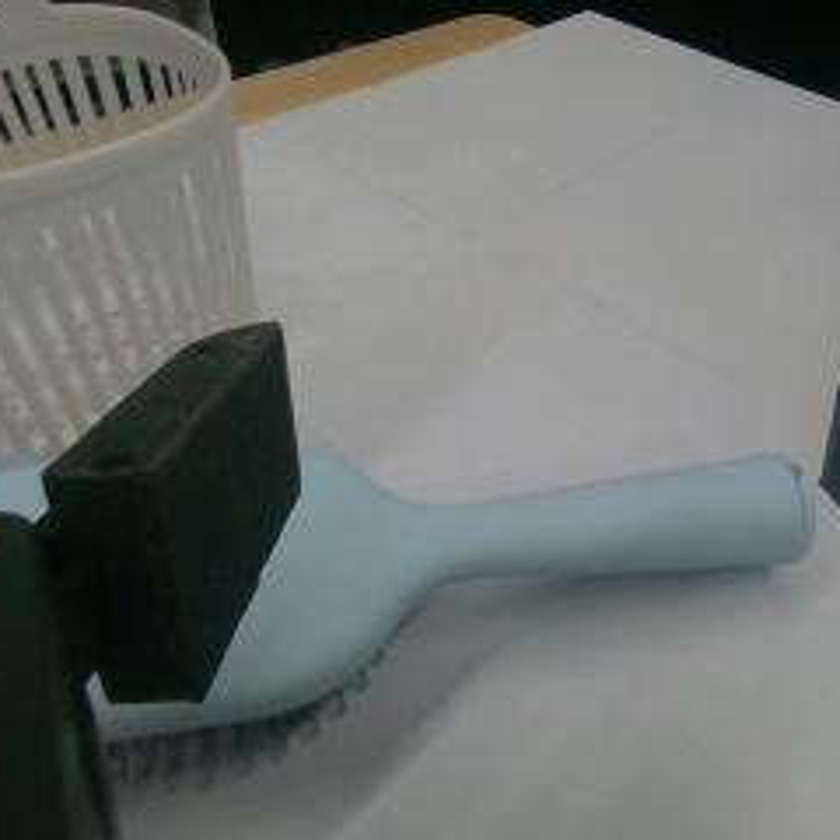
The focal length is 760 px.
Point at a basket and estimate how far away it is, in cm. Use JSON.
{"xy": [15, 253], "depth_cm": 15.8}
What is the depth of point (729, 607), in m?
0.202
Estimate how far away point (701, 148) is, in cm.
40.6
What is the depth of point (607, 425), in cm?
24.7
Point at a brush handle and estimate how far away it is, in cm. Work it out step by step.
Location: (719, 516)
Endpoints: (436, 557), (810, 504)
Apparent span = √((810 - 436)² + (557 - 504)²) = 378 px
Physical span ≈ 9.5 cm
Distance from the camera = focal length × physical span / apparent span = 760 × 9.5 / 378 = 19.1 cm
